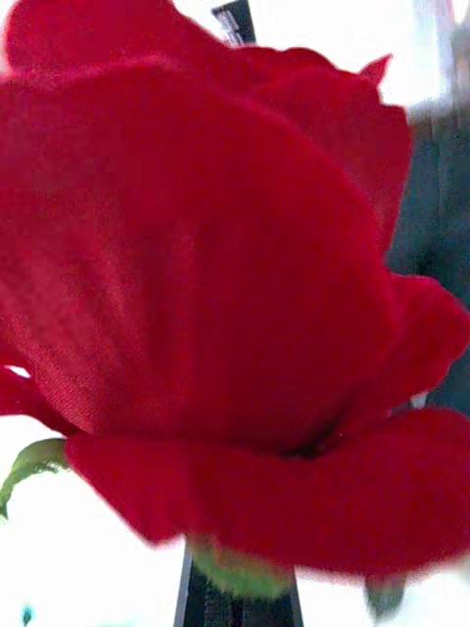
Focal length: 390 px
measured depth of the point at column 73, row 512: 43 centimetres.
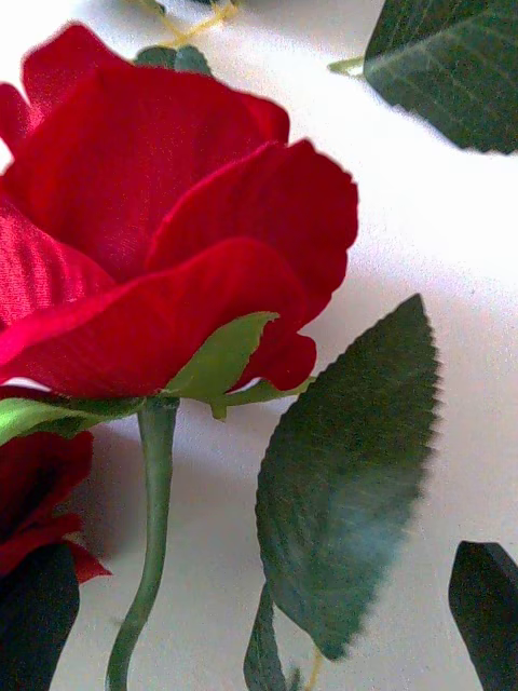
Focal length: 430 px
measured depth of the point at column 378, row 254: 14 centimetres.
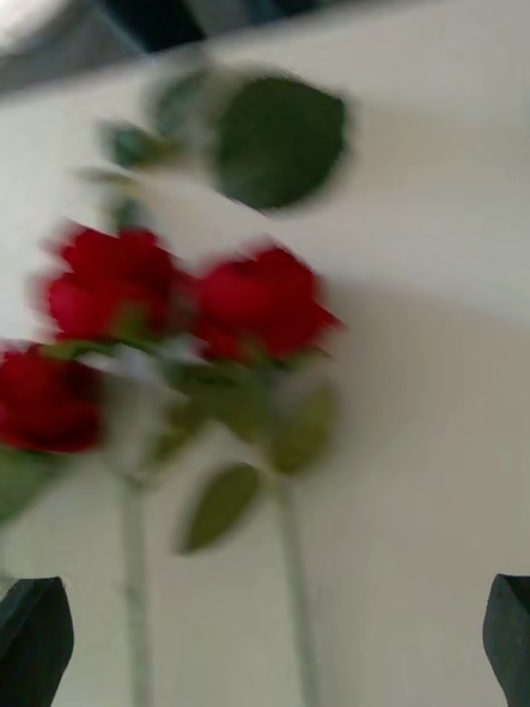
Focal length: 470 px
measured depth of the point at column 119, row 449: 31 centimetres.
